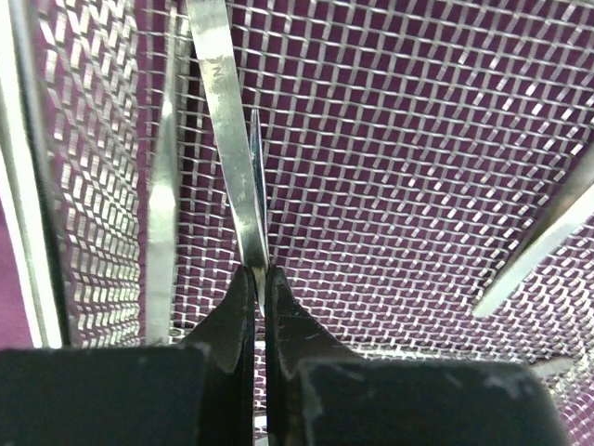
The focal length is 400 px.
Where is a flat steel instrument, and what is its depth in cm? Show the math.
Position in the image: (226, 139)
Opposite edges: (217, 150), (260, 140)
Apparent span = sqrt((260 - 217)^2 + (150 - 140)^2) = 44 px
True span ≈ 1.4 cm
Distance from the camera = focal length * true span / apparent span = 400 * 1.4 / 44 = 12.7 cm
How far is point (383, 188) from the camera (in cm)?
13.7
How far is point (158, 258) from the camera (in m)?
0.144
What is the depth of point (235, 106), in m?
0.117
